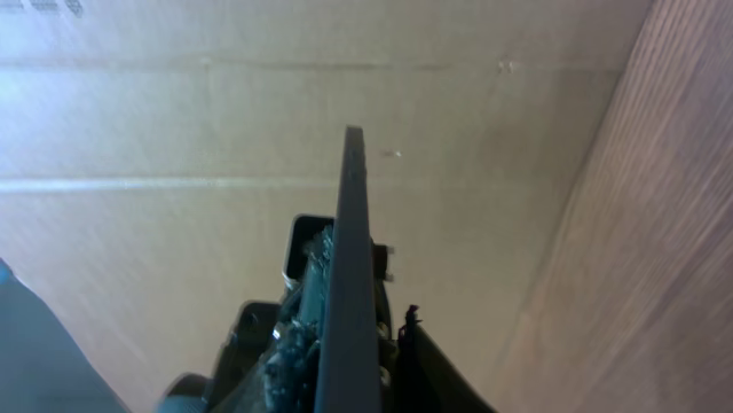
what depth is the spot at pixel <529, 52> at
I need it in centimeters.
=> 36.2 cm
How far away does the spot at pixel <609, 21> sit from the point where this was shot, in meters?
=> 0.347 m
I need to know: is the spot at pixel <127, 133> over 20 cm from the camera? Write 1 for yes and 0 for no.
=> 1
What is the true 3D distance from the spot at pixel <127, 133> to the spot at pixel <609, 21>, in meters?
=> 0.497 m
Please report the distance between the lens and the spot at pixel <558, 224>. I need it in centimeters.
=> 49.3 cm
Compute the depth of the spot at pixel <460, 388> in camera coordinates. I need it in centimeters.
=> 6.1 cm
